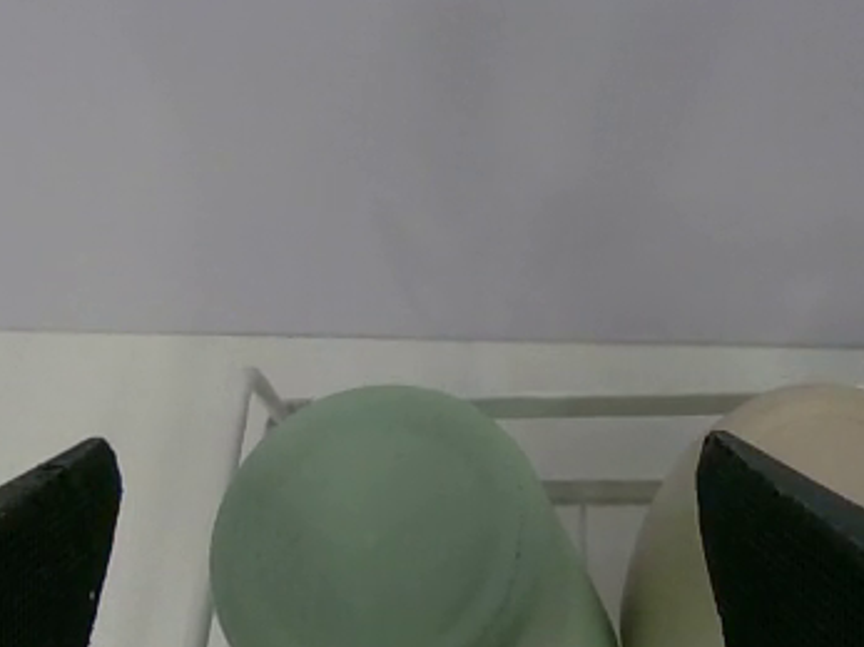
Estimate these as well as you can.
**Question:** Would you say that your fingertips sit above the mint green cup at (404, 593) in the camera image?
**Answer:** Yes.

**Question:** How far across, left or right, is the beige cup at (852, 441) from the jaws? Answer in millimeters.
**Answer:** Roughly 86mm to the right for the beige cup at (852, 441).

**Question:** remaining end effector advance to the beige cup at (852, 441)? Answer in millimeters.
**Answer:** Roughly 21mm ahead of the tips.

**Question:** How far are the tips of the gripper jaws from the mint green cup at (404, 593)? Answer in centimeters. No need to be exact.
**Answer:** I'd put it at 3cm.

